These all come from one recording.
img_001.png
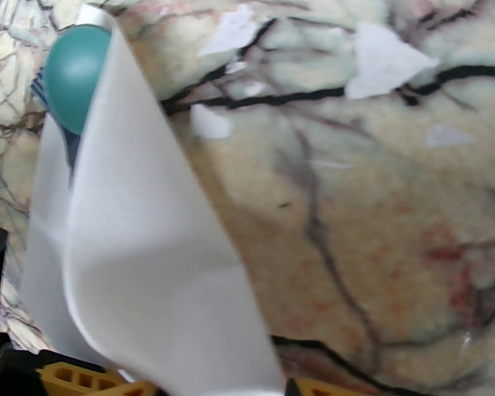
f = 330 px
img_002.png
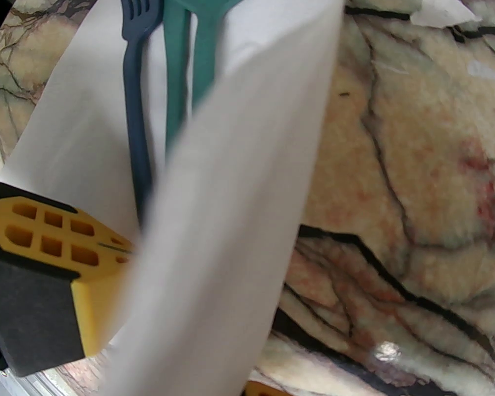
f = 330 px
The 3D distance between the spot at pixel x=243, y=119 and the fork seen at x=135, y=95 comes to 50 millimeters.
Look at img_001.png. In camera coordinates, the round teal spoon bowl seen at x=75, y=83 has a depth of 100 millimeters.
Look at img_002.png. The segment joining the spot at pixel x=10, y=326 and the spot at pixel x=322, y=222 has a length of 105 millimeters.
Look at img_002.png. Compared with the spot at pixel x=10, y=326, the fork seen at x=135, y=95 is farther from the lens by 42 millimeters.
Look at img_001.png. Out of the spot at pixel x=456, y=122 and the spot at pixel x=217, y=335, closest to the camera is the spot at pixel x=456, y=122.
